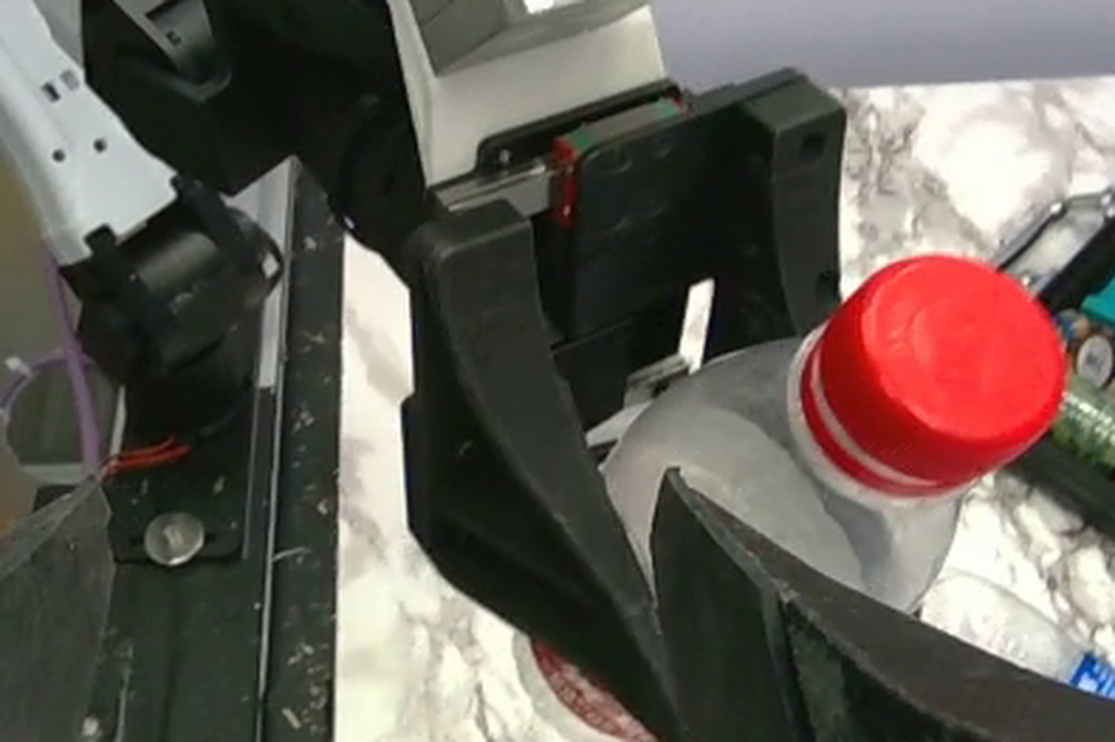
Which way should the wrist camera pan, right or left, to push the red cap at column 935, row 376 out of the image soonest? Answer: Left.
If the camera may only move in a straight line, which of the red cap at column 935, row 376 or the bottle at column 961, row 605 is the longer trip to bump? Answer: The bottle.
